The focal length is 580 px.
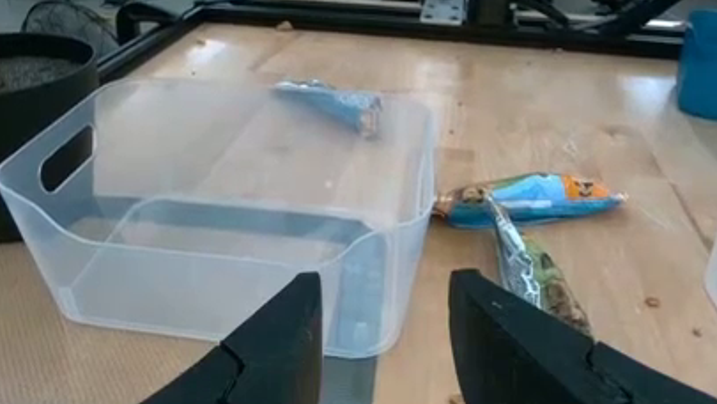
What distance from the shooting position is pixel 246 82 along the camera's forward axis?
0.560 meters

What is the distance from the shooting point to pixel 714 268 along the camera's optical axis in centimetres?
32.0

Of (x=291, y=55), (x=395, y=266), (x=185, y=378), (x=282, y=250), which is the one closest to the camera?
(x=185, y=378)

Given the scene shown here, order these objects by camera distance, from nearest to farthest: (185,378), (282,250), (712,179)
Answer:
(185,378) < (282,250) < (712,179)

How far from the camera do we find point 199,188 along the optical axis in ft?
1.250

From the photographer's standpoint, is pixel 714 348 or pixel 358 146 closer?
pixel 714 348

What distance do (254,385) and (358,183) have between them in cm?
31.2

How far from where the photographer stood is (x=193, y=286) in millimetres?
250

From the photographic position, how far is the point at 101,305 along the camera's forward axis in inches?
10.55

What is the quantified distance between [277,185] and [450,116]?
197 mm

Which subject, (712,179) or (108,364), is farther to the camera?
(712,179)

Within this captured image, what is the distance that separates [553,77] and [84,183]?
0.466 m

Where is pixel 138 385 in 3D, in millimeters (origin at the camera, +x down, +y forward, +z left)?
(82, 252, 98)

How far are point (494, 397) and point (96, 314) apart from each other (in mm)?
240

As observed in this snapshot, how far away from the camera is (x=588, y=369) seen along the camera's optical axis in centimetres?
7.0

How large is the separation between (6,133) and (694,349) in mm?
361

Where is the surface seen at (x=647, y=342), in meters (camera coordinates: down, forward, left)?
(0.069, 0.290, -0.142)

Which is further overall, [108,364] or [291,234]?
[291,234]

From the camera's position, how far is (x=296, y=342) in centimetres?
7.6

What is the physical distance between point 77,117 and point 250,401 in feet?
0.956

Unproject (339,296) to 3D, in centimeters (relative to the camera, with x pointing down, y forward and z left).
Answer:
(4.0, 24.6, 0.9)

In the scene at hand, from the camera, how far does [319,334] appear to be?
0.093 meters

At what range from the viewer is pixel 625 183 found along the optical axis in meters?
0.421
